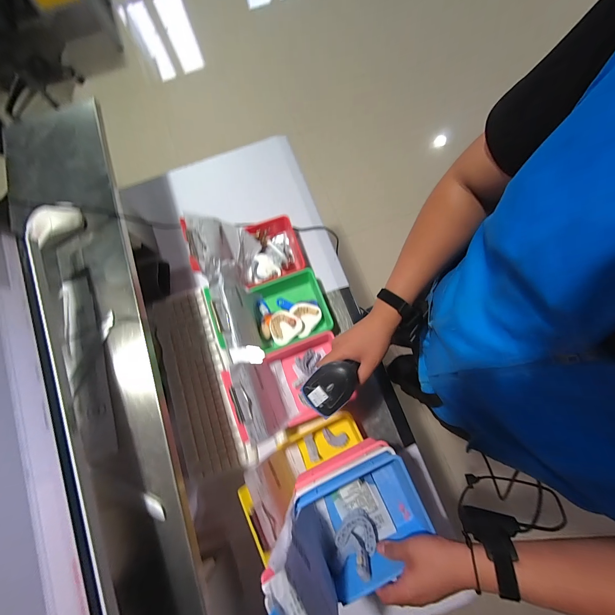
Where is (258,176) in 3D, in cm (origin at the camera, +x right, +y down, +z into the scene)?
(-15.5, -41.3, 88.1)

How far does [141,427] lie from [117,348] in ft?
0.429

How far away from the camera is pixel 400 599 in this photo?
38.0cm

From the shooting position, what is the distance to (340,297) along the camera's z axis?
2.268 ft

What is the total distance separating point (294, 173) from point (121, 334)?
0.687m

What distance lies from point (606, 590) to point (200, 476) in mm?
615

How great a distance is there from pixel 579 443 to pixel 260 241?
2.097ft

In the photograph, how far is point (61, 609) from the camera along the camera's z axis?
0.882 ft

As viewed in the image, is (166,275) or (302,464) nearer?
(302,464)

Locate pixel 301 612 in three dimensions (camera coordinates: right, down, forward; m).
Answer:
(-0.006, 0.313, 0.287)

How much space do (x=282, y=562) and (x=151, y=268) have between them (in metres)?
0.680

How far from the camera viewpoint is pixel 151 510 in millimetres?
388

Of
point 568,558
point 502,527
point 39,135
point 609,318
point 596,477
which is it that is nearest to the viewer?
point 609,318

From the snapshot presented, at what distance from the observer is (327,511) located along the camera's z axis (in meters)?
0.455

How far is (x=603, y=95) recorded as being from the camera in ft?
0.581

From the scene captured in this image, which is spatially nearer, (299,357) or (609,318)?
(609,318)

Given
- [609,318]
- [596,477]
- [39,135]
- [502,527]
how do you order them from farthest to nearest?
[39,135] > [502,527] > [596,477] > [609,318]

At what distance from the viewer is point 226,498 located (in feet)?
1.932

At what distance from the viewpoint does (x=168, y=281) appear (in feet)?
2.411

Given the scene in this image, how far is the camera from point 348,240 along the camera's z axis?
1.576 metres

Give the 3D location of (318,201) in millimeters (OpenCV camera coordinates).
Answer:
(70, -649, 1711)

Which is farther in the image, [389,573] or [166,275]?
[166,275]

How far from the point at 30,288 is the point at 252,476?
0.419 metres
